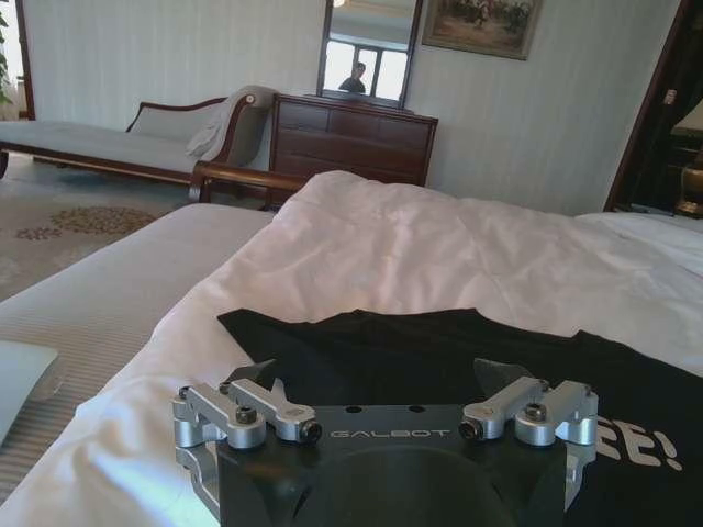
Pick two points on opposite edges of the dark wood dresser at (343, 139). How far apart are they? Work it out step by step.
Actual span: about 114.4 cm
Opposite edges: (272, 135), (431, 146)
Apparent span = sqrt((431 - 272)^2 + (146 - 135)^2) = 159 px
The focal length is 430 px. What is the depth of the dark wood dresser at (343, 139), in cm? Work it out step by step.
Depth = focal length * actual span / apparent span = 430 * 114.4 / 159 = 309.4 cm
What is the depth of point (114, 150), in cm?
293.2
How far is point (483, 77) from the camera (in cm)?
333.2
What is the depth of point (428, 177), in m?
3.625
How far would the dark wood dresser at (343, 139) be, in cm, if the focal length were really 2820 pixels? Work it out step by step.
Depth = focal length * actual span / apparent span = 2820 * 114.4 / 159 = 2029.0 cm
